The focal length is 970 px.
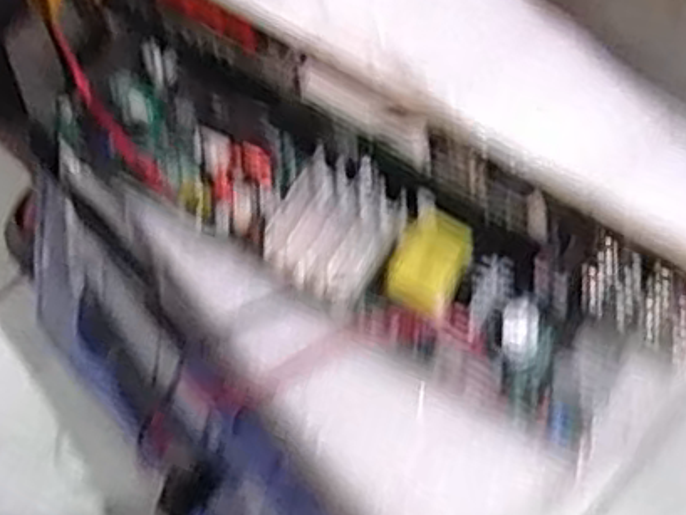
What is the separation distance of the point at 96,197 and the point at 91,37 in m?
0.068

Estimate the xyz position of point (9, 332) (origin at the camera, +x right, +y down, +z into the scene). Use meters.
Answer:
(-0.234, 0.053, 0.674)

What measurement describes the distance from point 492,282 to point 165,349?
0.534ft

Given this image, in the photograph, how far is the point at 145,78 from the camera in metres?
0.392

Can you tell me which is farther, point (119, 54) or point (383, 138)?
point (119, 54)

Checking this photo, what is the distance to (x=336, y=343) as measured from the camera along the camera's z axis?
0.360m

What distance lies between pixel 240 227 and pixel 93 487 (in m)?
0.344

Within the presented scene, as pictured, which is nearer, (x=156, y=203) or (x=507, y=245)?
(x=507, y=245)

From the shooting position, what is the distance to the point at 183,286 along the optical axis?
38.5cm

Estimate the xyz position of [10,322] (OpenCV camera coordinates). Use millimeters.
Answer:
(-233, 46, 675)

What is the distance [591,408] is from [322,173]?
5.08 inches

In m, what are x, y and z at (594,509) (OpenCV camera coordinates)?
(0.163, 0.162, 0.659)

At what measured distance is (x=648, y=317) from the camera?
1.112 feet

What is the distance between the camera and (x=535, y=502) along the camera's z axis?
63.9 cm

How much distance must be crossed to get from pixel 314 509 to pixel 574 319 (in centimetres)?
13.2

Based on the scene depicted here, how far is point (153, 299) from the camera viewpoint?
41.5 centimetres

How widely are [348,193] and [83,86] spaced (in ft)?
0.370

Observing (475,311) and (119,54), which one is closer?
(475,311)

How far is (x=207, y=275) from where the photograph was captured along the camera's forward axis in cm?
37.7

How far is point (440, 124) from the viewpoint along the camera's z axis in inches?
13.43

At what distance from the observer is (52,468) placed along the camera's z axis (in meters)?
0.653
